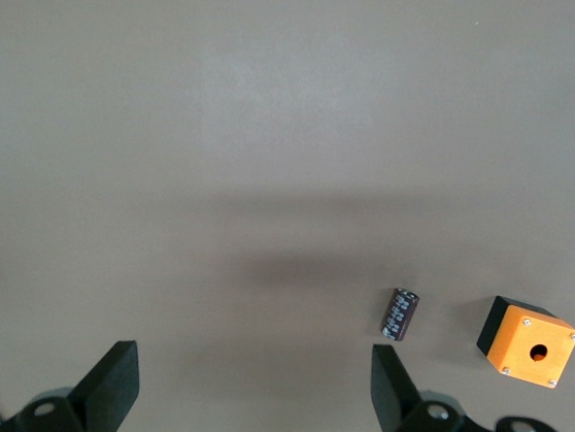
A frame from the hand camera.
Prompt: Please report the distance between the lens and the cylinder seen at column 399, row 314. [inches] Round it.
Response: 20 inches.

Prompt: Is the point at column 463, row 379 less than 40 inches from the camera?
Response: Yep.

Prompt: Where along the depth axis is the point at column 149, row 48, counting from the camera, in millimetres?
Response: 477 millimetres.

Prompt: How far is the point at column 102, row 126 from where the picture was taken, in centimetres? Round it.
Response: 50 centimetres.

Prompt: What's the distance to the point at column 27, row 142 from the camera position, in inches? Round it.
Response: 20 inches.

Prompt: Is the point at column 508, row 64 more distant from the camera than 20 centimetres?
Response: Yep.

